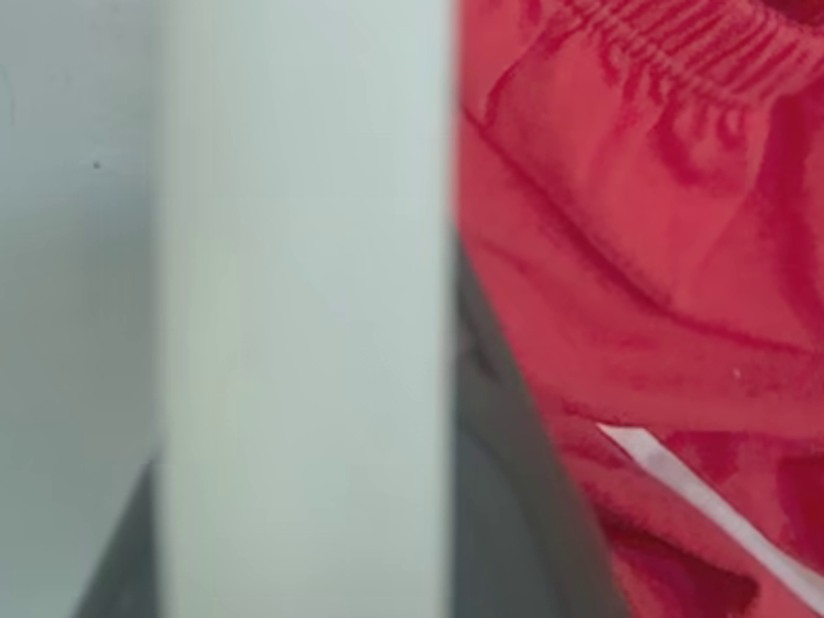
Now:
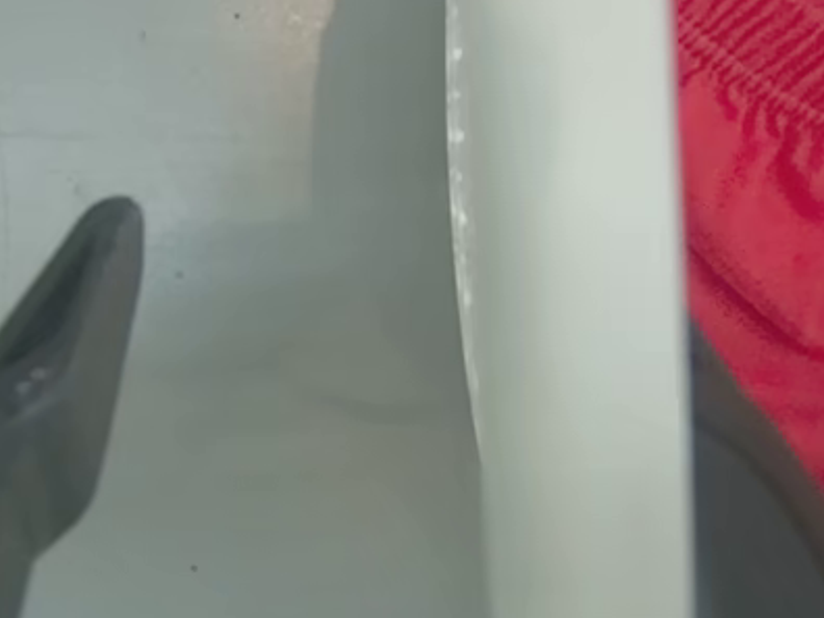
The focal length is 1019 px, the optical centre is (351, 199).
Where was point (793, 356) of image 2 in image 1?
[665, 324]
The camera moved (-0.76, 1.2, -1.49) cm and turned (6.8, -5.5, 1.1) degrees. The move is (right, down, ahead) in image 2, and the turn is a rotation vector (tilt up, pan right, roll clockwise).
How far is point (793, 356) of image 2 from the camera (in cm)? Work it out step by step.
Match in image 1: (665, 324)
Lens distortion: small
Without the rotation = (665, 324) rotated by (-6.8, 5.5, -1.1) degrees = (788, 449)
Disparity in y = 449 - 356 = 93 px
Pixels from centre = 449 - 199 = 250 px
Depth = (focal length · move down - pixels from centre · move ahead) / disparity = (1019 · 1.2 - 250 · (-1.49)) / 93 = (1222.8 - (-372.5)) / 93 = 1595.3 / 93 = 17.2 cm
